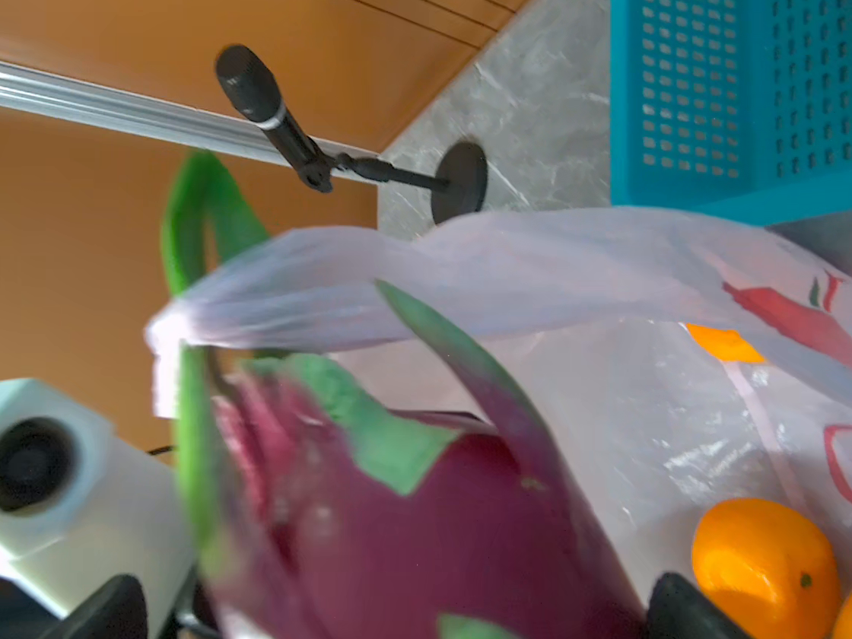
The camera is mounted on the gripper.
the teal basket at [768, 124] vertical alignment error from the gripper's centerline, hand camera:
0.036 m up
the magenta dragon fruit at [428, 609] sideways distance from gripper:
0.006 m to the right
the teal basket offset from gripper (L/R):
0.260 m to the right
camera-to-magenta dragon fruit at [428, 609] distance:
0.081 m
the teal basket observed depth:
0.349 m
